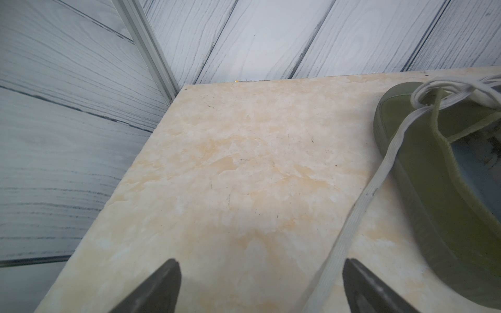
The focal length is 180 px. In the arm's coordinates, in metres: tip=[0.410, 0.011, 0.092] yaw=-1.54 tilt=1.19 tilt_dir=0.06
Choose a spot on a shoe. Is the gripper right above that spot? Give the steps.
Shoe: at (433, 194)
Going straight down, the gripper lands at: (263, 288)
Gap right in the image ≈ 0.153 m
Gap up in the image ≈ 0.056 m
Image right, in the arm's axes = (cos(yaw), sin(yaw)) = (cos(-1.54), sin(-1.54)) = (0.031, -1.000)
Image up, in the arm's axes = (-sin(yaw), cos(yaw)) = (1.000, 0.031)
Move = gap right × image right + gap up × image up = 0.153 × (0.031, -1.000) + 0.056 × (1.000, 0.031) = (0.061, -0.151) m
Target = tip + move = (0.410, 0.011) + (0.061, -0.151) = (0.471, -0.140) m
Length of the move = √(0.061² + (-0.151)²) = 0.163 m
Lined up (within 0.02 m)? 0.163 ≥ 0.02, so no
